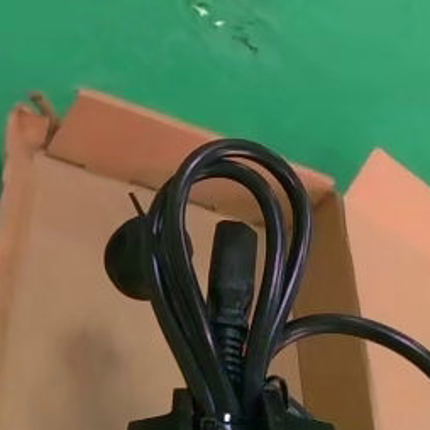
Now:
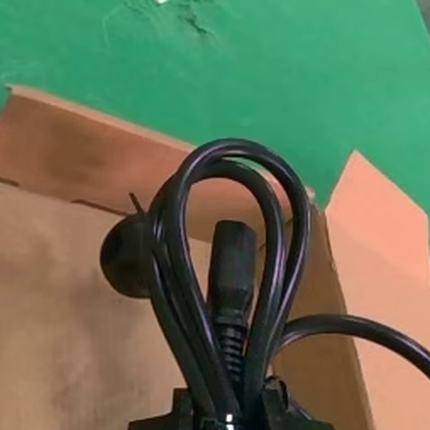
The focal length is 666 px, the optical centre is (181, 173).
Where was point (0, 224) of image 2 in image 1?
[71, 196]
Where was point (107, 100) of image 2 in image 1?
[164, 105]
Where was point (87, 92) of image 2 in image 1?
[147, 98]
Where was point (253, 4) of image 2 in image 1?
[305, 24]
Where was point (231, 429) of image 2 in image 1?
moved
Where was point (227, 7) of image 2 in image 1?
[280, 28]
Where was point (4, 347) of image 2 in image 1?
[68, 287]
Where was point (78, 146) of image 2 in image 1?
[131, 136]
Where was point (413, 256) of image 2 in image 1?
out of view
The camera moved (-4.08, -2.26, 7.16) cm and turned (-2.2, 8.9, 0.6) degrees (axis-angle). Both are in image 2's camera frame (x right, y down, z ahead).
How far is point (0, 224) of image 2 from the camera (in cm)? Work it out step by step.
Same point in image 1: (71, 196)
Lens distortion: small
Corrected for the turn = (71, 196) rotated by (2.2, -8.9, -0.6) degrees = (-39, 173)
Parallax in y = 173 - 224 = -51 px
Pixels from centre = 173 - 173 = 0 px
Depth = (focal length * move down - pixels from centre * move ahead) / parallax = (666 * (-2.26) - 0 * 7.16) / (-51) = (-1505.16 - 0) / (-51) = -1505.16 / (-51) = 29.5 cm
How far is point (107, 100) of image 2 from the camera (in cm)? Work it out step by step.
Same point in image 1: (164, 105)
Lens distortion: small
Corrected for the turn = (164, 105) rotated by (2.2, -8.9, -0.6) degrees = (58, 78)
Parallax in x = 58 - 107 = -49 px
Pixels from centre = 58 - 181 = -123 px
Depth = (focal length * move right - pixels from centre * move ahead) / parallax = (666 * (-4.08) - (-123) * 7.16) / (-49) = (-2717.28 - (-880.68)) / (-49) = -1836.6 / (-49) = 37.5 cm
